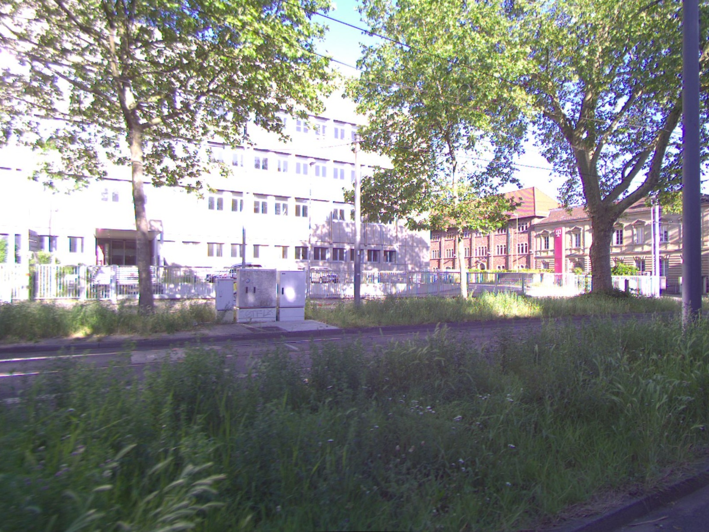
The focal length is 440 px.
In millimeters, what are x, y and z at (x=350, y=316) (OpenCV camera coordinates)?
(-109, 1465, 13206)

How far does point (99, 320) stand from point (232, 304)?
4066 mm

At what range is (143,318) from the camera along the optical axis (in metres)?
10.8

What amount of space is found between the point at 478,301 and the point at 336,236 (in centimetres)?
3627

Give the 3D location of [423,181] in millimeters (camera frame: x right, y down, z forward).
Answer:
(2832, -3306, 17848)

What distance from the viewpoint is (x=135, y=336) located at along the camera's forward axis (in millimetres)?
9522

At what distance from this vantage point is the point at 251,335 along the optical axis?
10686mm

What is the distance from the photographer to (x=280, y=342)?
31.9 feet

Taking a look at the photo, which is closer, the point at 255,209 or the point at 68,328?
the point at 68,328

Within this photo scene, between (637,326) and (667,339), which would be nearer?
(667,339)

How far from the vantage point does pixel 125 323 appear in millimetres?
10775

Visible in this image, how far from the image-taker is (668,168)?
939 inches

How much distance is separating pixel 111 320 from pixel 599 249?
21249 mm

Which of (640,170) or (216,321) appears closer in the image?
(216,321)

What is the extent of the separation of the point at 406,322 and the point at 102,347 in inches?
306

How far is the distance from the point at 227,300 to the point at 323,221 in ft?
127

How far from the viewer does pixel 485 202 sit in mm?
17444

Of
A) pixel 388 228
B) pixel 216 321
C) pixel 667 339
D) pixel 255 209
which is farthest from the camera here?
pixel 388 228

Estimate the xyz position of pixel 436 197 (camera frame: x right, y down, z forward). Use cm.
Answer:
(356, -283, 1889)

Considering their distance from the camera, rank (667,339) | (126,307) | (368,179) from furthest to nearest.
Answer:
(368,179) > (126,307) > (667,339)

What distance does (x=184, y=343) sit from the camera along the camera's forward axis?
9474mm

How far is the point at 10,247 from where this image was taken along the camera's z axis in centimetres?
3112

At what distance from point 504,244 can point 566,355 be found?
2919 inches
